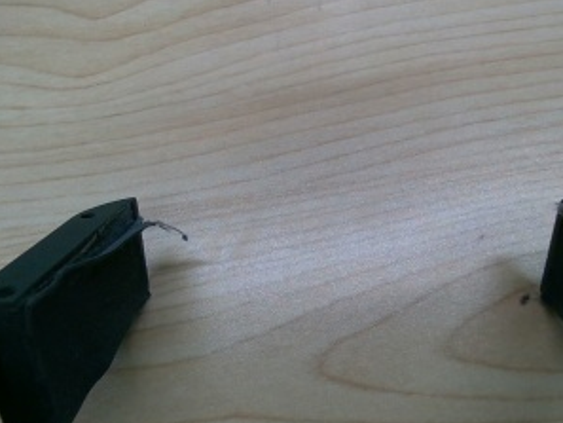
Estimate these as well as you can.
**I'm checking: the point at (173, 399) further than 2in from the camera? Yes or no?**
Yes

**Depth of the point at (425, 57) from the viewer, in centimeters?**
12.3cm

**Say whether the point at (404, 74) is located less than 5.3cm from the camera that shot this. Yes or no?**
No

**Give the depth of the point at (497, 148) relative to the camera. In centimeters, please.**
10.9cm

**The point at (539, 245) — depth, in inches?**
3.9in

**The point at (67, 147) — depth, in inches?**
4.6in

